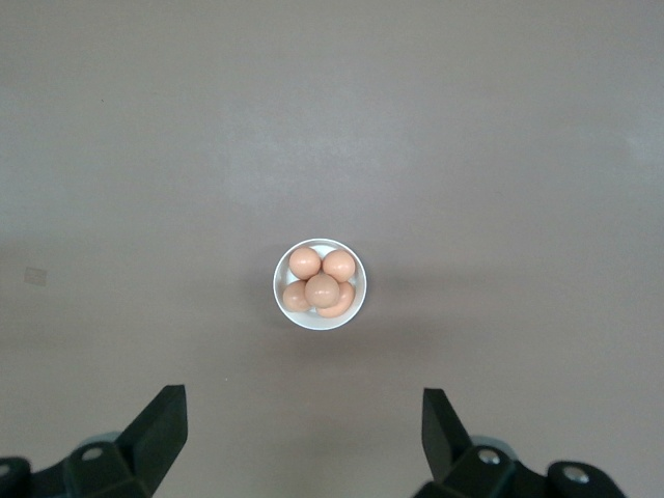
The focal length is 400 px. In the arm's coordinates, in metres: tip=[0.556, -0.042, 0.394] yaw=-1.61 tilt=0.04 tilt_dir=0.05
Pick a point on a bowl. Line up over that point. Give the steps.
Bowl: pixel (320, 285)
Where the gripper would land: (324, 276)
Offset right in the image ≈ -0.006 m
Offset up in the image ≈ -0.010 m
Image right, in the arm's axes = (cos(yaw), sin(yaw)) = (cos(-1.61), sin(-1.61)) = (-0.039, -0.999)
Image up, in the arm's axes = (-sin(yaw), cos(yaw)) = (0.999, -0.039)
Move = offset right × image right + offset up × image up = -0.006 × (-0.039, -0.999) + (-0.010) × (0.999, -0.039) = (-0.010, 0.006) m
Target = tip + move = (0.556, -0.042) + (-0.010, 0.006) = (0.546, -0.036) m
Distance to move = √((-0.010)² + 0.006²) = 0.012 m
Lined up before moving (within 0.02 m)? 0.012 < 0.02, so yes
